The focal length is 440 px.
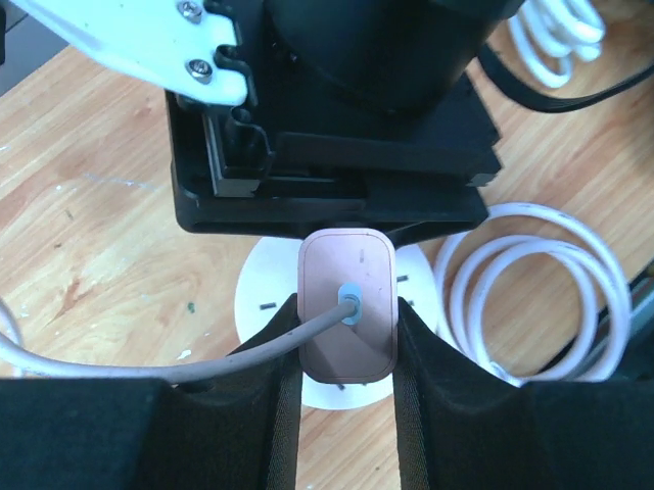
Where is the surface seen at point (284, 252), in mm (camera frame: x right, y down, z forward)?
(-21, 4, 221)

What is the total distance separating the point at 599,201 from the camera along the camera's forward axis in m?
0.248

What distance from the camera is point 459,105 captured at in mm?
132

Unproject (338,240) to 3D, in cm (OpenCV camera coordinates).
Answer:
(0.3, -0.1, 12.0)

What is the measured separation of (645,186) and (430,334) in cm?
22.5

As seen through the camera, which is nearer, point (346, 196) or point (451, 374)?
point (451, 374)

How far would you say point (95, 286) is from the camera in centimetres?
25.1

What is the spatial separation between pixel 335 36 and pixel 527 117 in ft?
0.654

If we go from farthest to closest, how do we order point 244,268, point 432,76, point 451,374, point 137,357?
point 137,357 > point 244,268 > point 432,76 > point 451,374

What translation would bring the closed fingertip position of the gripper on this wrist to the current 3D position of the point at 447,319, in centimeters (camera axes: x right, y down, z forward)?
(5.8, 2.1, 9.0)

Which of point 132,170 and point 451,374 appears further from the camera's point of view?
point 132,170

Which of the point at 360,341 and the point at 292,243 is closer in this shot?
the point at 360,341

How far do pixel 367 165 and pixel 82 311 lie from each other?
0.206 m

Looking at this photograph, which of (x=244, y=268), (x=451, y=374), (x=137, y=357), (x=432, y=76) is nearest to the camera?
(x=451, y=374)

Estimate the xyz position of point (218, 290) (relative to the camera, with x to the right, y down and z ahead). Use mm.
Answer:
(-60, 25, 249)

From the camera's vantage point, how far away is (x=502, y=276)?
0.802 feet

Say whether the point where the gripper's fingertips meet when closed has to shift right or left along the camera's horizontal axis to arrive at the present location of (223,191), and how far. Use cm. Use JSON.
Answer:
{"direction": "left", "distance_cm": 3.2}

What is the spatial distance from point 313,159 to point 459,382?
6.1 centimetres

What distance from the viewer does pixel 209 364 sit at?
0.088 metres

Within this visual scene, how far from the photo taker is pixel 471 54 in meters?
0.106

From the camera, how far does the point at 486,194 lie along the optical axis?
25.1 centimetres

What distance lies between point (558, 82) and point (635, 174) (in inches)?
2.80

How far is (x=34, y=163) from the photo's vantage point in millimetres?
261

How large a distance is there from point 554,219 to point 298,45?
19.6 cm

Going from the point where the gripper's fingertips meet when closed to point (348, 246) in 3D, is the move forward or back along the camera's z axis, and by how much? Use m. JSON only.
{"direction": "back", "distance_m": 0.029}

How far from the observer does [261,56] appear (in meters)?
0.106

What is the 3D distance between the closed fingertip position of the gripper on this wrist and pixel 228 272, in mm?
119
